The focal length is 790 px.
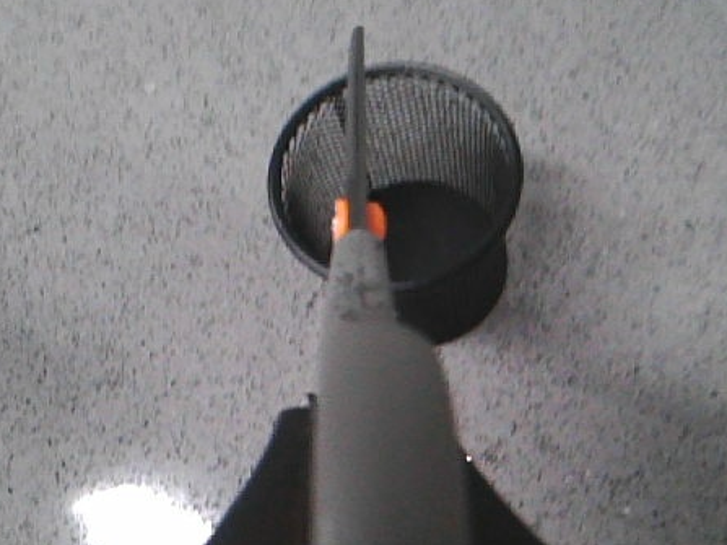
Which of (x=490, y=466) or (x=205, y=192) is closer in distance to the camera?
(x=490, y=466)

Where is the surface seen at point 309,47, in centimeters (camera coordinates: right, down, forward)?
(-2.8, -11.6, 40.9)

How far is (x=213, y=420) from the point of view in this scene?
35.1 cm

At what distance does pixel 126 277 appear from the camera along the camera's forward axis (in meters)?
0.380

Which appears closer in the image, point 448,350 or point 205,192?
point 448,350

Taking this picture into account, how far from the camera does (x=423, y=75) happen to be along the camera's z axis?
0.290 m

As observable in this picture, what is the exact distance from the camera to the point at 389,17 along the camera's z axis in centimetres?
40.9

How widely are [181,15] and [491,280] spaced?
0.230m

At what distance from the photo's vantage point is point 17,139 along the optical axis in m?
0.415

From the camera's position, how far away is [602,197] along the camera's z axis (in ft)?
1.186

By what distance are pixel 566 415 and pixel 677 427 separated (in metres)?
0.043

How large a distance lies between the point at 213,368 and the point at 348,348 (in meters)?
0.289

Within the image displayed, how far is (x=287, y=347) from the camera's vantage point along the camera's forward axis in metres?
0.357

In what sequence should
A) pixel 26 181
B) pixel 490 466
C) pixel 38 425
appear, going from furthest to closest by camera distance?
pixel 26 181 > pixel 38 425 > pixel 490 466

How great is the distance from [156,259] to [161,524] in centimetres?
12.0

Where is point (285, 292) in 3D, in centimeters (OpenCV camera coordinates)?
(-3.6, 0.9, 36.6)

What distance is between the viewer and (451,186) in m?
0.352

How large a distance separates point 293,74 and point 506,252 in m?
0.145

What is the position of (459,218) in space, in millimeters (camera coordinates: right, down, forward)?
(42, -24, 351)

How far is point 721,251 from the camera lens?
1.131ft

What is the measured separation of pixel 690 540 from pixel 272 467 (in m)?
0.265

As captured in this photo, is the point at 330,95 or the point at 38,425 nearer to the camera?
the point at 330,95

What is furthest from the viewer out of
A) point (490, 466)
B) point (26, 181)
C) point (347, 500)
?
point (26, 181)
